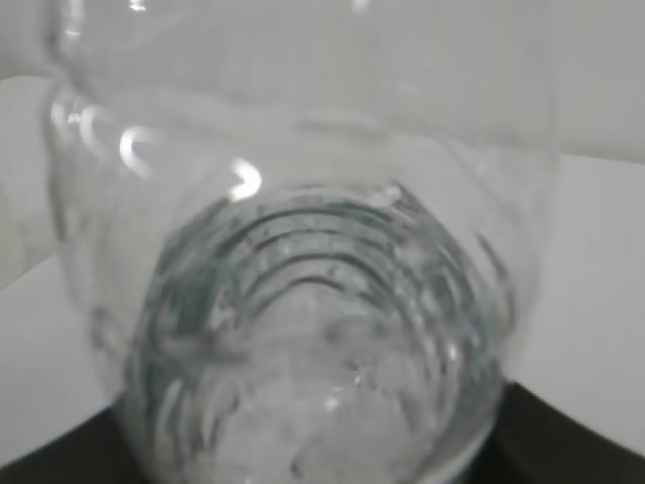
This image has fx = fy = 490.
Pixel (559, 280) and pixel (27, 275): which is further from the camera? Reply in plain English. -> The more distant is pixel (27, 275).
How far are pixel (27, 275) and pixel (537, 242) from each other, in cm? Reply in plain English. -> It comes to 34.6 centimetres.
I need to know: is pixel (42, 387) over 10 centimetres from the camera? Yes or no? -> Yes.
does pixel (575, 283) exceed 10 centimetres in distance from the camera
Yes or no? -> Yes.
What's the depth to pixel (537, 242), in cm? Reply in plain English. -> Roughly 32.3 centimetres.
